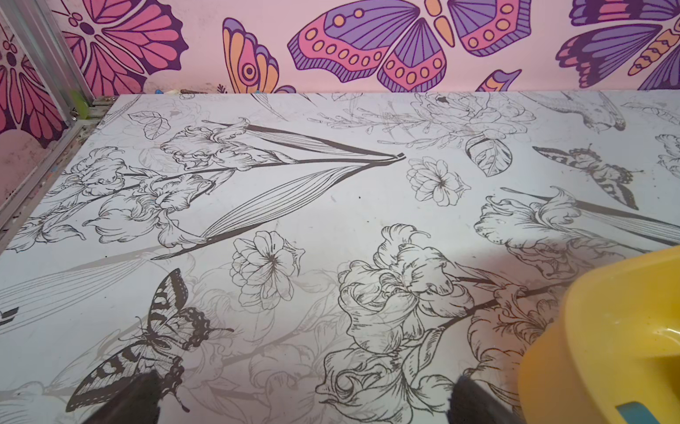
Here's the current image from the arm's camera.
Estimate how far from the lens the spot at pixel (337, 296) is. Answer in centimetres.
Maybe 20.6 cm.
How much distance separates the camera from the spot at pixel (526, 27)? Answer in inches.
The depth is 15.6 in.
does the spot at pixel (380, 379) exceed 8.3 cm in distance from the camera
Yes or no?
yes
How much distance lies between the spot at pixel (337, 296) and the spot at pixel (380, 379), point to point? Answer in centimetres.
Estimated: 5.6 cm.
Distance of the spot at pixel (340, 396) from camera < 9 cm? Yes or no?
no
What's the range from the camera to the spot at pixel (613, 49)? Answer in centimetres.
42.8 cm or so.
